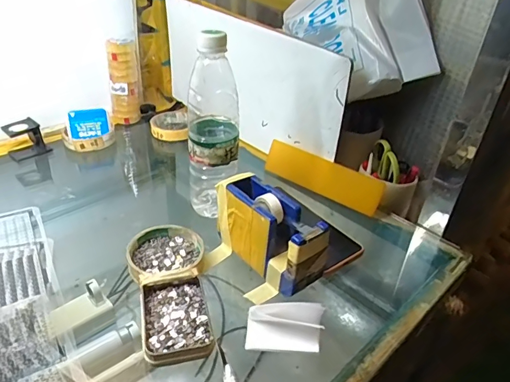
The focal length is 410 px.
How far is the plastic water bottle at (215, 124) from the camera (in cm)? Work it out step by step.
Edge pixels: (213, 29), (212, 218)
True span ≈ 23.0 cm
Span in the image = √((213 - 212)² + (218 - 29)²) = 189 px
Distance = focal length · true span / span in the image = 410 · 23.0 / 189 = 49.9 cm
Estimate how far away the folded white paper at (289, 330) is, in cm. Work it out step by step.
Edge pixels: (247, 325), (324, 327)
True span ≈ 7.1 cm
Span in the image = √((324 - 247)² + (327 - 325)²) = 77 px
Distance = focal length · true span / span in the image = 410 · 7.1 / 77 = 37.8 cm
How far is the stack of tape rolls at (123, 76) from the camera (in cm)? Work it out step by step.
Edge pixels: (120, 39), (128, 125)
True span ≈ 15.6 cm
Span in the image = √((128 - 120)² + (125 - 39)²) = 86 px
Distance = focal length · true span / span in the image = 410 · 15.6 / 86 = 74.4 cm
